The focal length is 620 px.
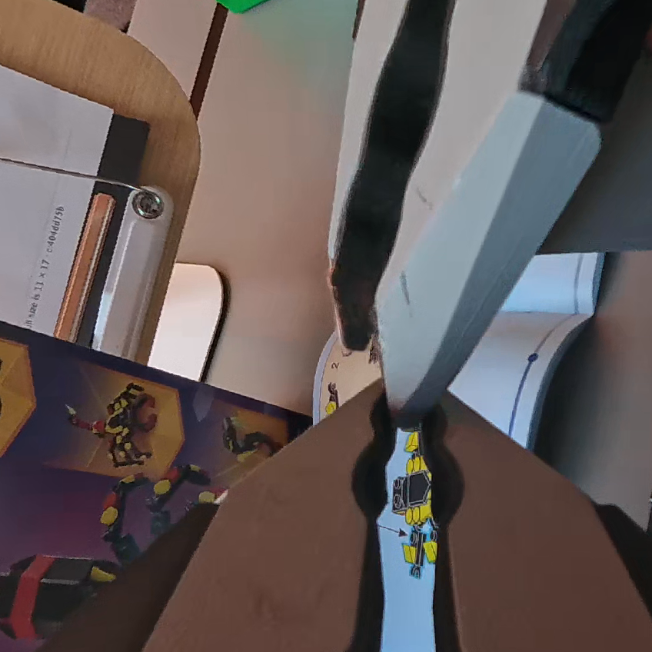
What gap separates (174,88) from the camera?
315mm

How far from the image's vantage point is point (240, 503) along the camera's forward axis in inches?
3.72

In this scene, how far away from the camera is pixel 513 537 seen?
8.2 cm

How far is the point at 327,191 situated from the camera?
31.9 centimetres

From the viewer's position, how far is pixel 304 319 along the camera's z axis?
11.76 inches

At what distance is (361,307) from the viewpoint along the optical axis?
149 millimetres

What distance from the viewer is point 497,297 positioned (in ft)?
0.339
